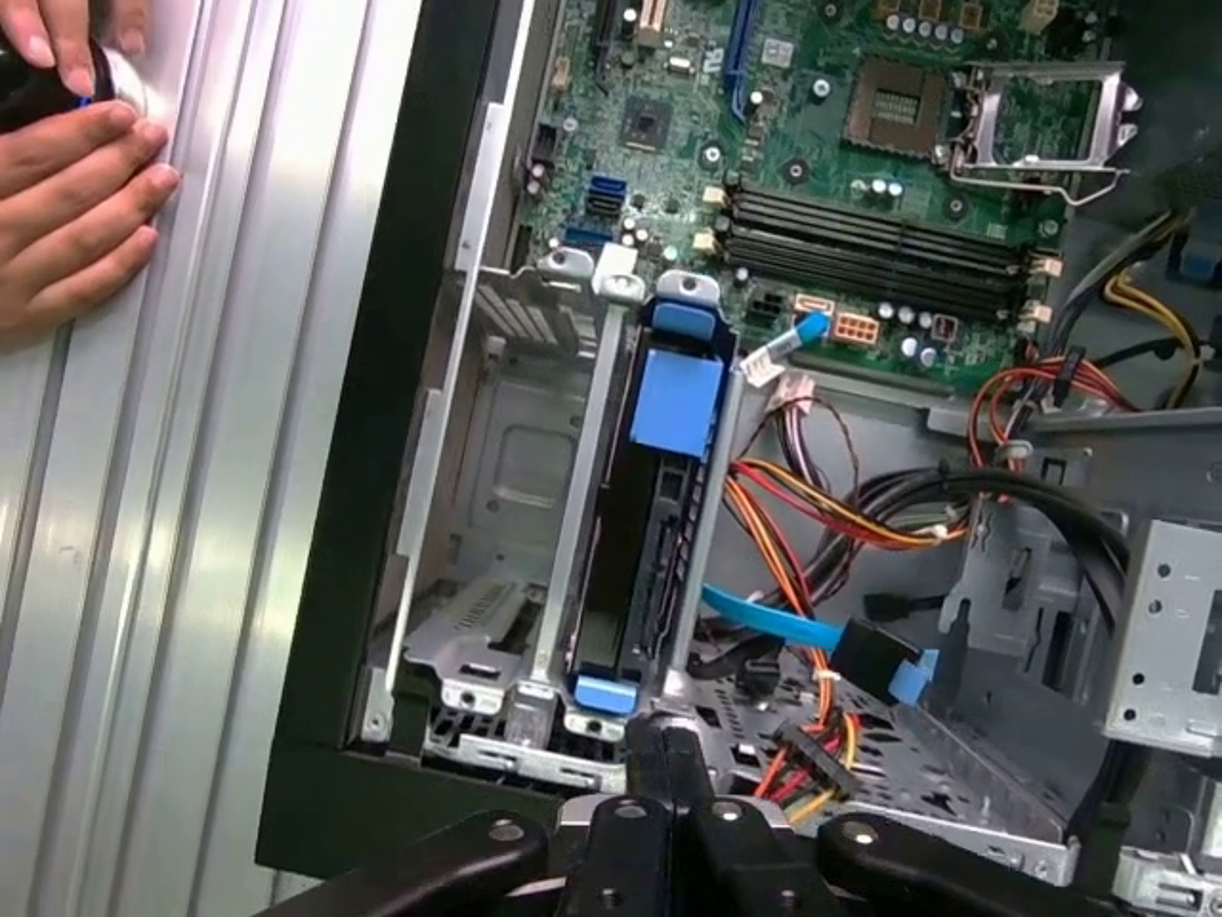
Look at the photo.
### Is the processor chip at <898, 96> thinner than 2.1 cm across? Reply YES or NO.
NO.

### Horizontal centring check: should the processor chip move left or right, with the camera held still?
Left.

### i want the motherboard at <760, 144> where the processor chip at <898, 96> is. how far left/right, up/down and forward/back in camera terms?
6.2 cm to the right, 2.2 cm up and 0.2 cm back.

